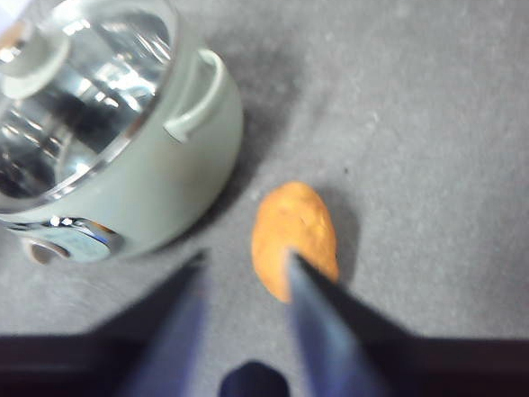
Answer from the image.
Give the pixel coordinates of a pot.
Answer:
x=170, y=182
